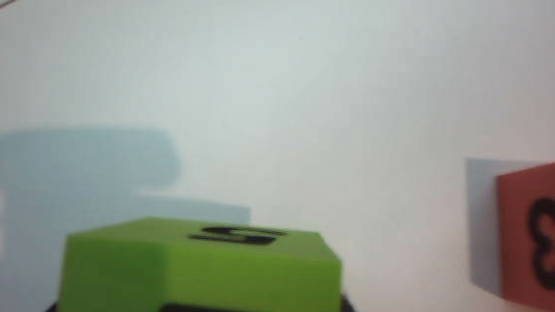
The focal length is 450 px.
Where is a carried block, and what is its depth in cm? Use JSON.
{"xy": [197, 287], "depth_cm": 7.4}
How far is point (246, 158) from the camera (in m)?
0.20
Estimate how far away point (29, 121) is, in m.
0.20
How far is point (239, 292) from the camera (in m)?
0.07
